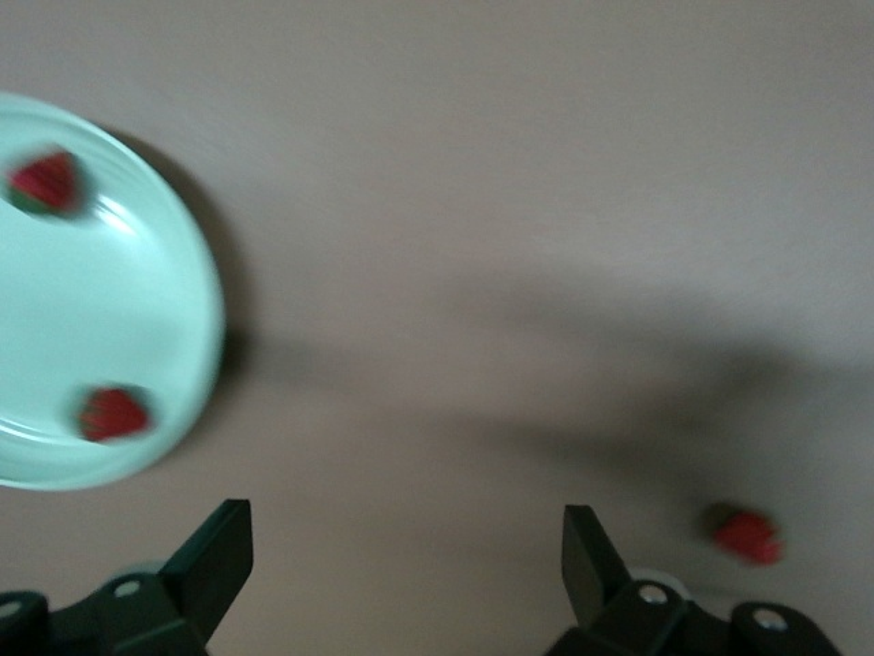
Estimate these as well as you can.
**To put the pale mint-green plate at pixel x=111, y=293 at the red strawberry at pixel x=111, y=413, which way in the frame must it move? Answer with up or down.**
down

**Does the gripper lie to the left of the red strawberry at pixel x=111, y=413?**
no

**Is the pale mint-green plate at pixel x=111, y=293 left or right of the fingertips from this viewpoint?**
left

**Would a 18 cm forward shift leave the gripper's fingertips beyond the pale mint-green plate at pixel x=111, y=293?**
yes

